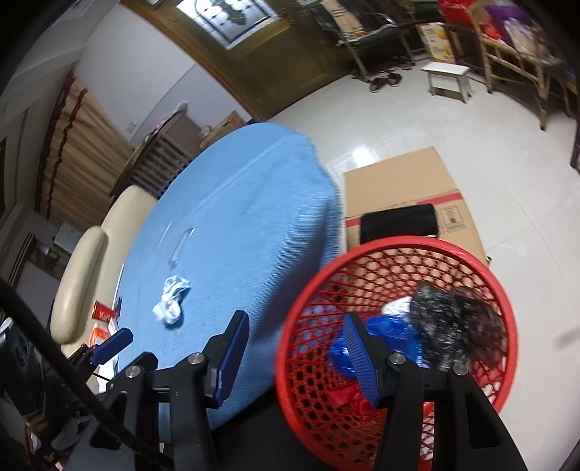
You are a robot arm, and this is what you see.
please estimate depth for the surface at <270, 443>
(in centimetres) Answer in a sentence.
It's 18.0 cm away.
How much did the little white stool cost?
Can't tell from a photo.
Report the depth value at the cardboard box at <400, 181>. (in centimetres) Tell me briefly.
Around 40.3 cm.
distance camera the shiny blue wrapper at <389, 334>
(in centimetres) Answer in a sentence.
The camera is 22.0 cm from the shiny blue wrapper at <389, 334>.
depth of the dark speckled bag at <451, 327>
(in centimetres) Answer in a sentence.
That's 16.1 cm.
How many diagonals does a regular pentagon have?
A regular pentagon has five diagonals.
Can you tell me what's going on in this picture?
A gripper's dark fingers hover over a round red basket with crumpled wrappers in it, beside a blue-covered surface in a room with a pale, shiny floor.
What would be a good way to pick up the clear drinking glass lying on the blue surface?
Grip it gently around its sides, since it may break or roll away.
